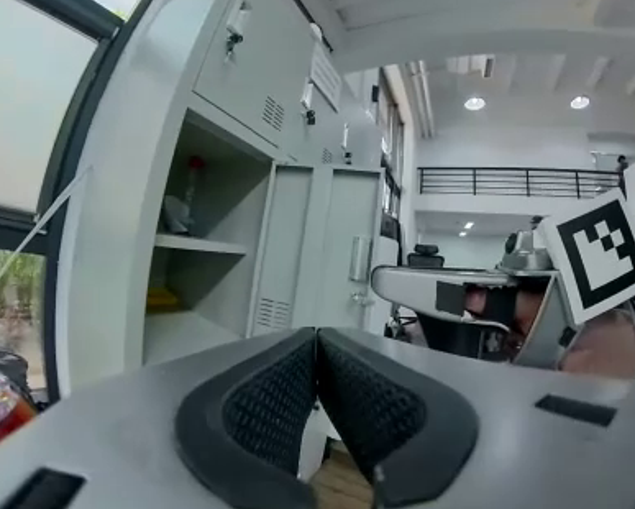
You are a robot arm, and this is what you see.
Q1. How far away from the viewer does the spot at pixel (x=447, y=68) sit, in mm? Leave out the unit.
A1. 3754

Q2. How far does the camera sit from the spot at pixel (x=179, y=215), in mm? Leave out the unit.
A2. 617

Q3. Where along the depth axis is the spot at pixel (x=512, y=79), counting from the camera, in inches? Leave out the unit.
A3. 138.3

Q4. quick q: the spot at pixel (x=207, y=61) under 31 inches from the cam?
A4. Yes

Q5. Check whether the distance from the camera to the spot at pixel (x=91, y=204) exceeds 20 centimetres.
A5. Yes

